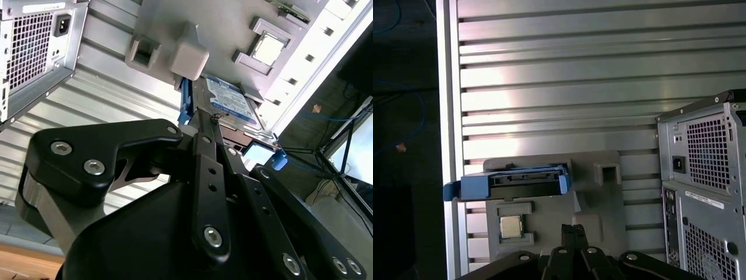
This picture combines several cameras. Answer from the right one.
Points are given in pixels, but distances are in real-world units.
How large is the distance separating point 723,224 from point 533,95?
29.8cm

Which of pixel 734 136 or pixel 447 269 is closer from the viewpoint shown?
pixel 734 136

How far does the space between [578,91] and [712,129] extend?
0.197 meters

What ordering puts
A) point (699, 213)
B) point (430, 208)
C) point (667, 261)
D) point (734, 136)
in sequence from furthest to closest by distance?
point (430, 208) > point (667, 261) > point (699, 213) > point (734, 136)

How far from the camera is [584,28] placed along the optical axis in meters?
0.376

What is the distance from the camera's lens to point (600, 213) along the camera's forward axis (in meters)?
0.362

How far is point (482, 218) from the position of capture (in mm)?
371

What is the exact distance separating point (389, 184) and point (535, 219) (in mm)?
1183

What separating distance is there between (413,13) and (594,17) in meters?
1.291

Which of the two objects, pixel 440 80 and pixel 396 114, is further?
pixel 396 114

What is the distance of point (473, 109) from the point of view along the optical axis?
1.242ft

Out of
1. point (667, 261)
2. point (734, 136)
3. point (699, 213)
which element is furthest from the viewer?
point (667, 261)

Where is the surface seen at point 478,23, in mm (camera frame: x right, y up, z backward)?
(-135, 199, -382)

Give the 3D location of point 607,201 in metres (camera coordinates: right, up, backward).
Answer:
(0.076, -0.093, -0.362)

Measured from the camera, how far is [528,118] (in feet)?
1.232

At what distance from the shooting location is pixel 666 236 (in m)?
0.347

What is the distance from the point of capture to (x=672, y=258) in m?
0.330

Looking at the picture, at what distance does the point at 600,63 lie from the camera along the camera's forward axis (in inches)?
14.75

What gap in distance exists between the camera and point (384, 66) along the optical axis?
47.66 inches

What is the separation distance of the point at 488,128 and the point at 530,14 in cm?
20.1

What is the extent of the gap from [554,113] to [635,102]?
13.2cm

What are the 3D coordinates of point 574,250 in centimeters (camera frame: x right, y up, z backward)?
(0.8, -5.6, -12.0)
